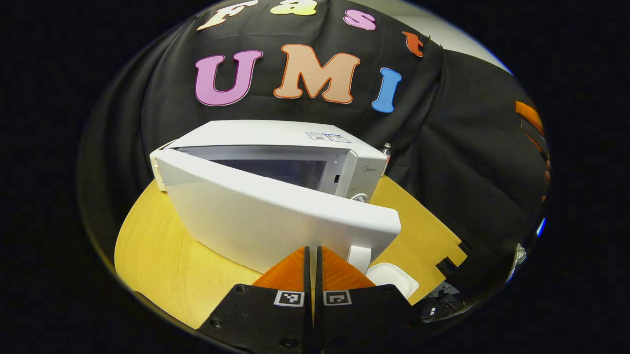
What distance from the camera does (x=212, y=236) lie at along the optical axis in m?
0.197

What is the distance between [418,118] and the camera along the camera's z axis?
2.581ft

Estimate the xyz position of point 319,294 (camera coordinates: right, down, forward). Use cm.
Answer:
(0.3, 7.6, 6.7)

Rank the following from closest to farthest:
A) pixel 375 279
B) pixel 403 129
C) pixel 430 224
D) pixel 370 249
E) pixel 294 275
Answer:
pixel 294 275, pixel 370 249, pixel 375 279, pixel 430 224, pixel 403 129

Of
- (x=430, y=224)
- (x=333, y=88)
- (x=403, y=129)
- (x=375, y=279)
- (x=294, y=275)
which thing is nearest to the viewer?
(x=294, y=275)

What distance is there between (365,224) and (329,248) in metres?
0.050

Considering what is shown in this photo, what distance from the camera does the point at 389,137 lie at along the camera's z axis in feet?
2.664

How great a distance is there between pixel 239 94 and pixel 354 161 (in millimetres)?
559

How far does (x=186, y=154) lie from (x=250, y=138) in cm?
11.9

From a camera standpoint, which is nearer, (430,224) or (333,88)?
(430,224)

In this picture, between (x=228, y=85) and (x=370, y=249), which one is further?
(x=228, y=85)

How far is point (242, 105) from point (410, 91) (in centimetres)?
91.1

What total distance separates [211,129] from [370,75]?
74.6 centimetres

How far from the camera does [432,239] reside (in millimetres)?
389

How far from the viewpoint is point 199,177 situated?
0.416 feet

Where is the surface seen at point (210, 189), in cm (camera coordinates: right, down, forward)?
(-10.1, 1.3, 13.1)

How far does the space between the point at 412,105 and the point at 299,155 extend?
0.882 meters

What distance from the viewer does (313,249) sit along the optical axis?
0.146m

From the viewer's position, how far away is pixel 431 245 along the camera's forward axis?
1.188 feet

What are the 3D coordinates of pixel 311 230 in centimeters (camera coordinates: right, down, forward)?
(-0.3, 5.2, 13.0)

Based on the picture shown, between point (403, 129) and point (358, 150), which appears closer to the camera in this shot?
point (358, 150)

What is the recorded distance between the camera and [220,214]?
15.0 centimetres

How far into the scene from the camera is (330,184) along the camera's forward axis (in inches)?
12.39
